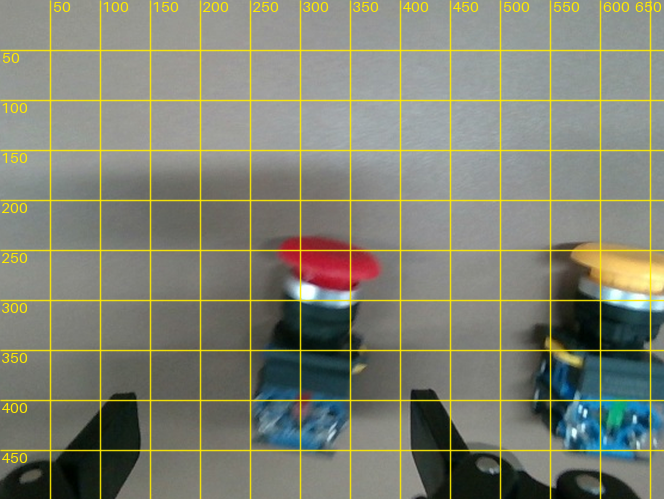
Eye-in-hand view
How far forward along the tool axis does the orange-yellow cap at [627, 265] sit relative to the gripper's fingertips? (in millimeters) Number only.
6
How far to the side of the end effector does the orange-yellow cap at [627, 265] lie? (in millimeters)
127 right
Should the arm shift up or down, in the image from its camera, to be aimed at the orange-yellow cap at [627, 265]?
up
